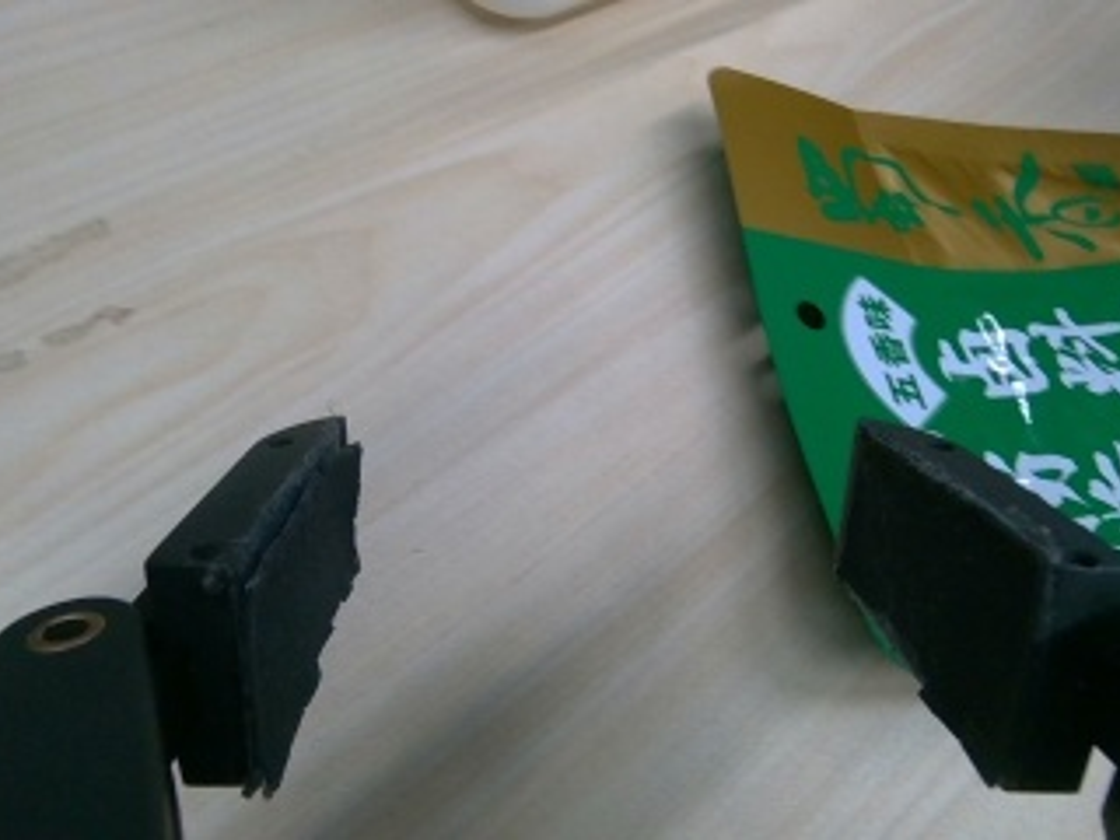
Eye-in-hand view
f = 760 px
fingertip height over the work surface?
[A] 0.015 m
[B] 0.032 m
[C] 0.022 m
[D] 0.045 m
D
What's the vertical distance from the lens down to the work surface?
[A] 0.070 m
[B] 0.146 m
B
